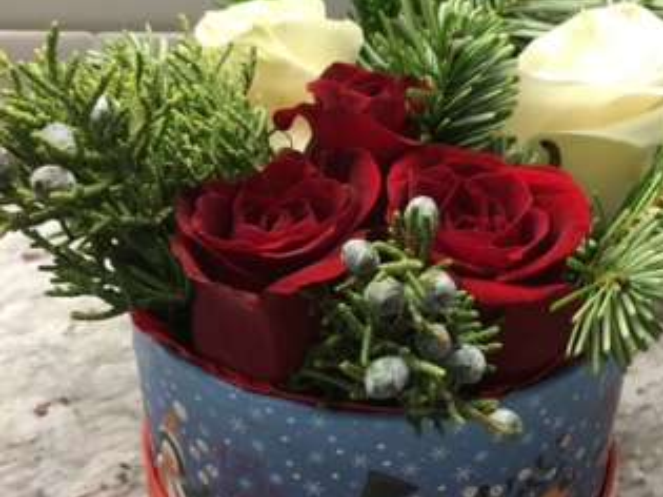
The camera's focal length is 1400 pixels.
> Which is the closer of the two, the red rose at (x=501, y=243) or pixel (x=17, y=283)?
The red rose at (x=501, y=243)
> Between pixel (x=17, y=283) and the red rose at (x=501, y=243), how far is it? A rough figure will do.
Approx. 320 mm
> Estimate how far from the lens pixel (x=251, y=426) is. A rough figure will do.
Approx. 392 mm
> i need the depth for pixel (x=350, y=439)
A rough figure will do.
Approx. 384 mm
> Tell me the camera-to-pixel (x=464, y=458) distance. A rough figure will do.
Approx. 393 mm
